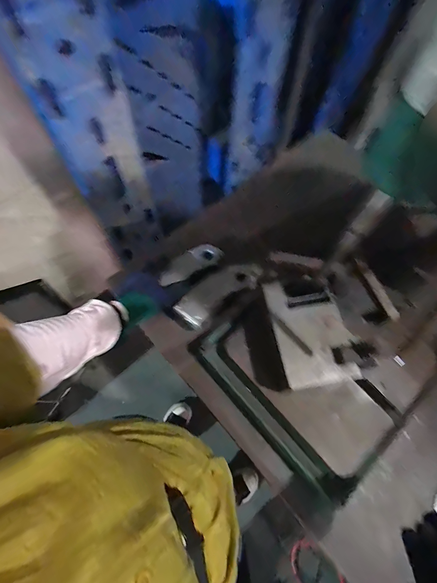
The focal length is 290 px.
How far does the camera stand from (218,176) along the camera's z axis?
97.8 centimetres

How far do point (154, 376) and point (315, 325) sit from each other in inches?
39.74

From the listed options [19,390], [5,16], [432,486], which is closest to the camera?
[19,390]

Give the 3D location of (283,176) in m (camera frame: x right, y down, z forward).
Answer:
(0.168, -0.294, 0.753)

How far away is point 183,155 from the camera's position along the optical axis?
935 millimetres

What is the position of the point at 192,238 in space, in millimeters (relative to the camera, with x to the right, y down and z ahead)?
(-66, -133, 739)

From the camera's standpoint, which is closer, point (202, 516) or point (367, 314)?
point (202, 516)

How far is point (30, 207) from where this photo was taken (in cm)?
78.3

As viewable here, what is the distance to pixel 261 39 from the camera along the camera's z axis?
0.64 metres

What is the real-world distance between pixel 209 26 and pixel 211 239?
473 mm

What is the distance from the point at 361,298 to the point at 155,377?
1.01 metres

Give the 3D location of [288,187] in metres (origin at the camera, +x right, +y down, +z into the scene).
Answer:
(0.183, -0.273, 0.769)

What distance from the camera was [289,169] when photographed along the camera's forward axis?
0.74 m

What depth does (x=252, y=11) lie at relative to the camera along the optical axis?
591 mm

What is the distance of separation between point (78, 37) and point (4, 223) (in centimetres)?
50.9

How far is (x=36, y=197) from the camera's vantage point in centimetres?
77.4

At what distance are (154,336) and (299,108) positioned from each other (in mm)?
786

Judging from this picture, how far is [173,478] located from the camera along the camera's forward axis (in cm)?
32.3

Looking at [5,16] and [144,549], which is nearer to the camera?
[144,549]

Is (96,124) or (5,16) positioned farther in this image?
(96,124)

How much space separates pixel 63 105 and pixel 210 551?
2.247 feet

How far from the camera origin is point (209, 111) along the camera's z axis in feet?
2.87

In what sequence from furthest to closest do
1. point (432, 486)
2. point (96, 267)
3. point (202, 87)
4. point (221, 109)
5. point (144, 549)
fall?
point (96, 267) > point (221, 109) > point (202, 87) > point (432, 486) > point (144, 549)
